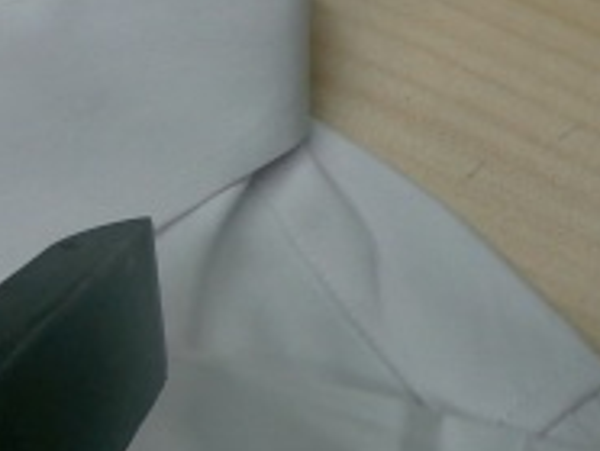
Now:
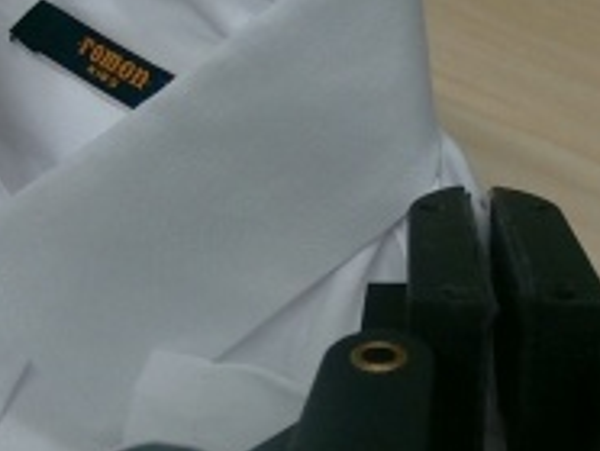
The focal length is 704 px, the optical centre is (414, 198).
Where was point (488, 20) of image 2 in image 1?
out of view
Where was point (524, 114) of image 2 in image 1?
out of view
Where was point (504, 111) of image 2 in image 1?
out of view
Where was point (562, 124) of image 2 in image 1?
out of view
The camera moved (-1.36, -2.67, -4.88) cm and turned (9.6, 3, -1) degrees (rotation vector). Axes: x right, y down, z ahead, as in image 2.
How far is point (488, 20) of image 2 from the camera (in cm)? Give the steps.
Same point in image 1: out of view, so can't triangulate
Depth by eye ≈ 25.4 cm
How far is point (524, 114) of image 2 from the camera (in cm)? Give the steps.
Same point in image 1: out of view, so can't triangulate
Depth by eye ≈ 23.1 cm
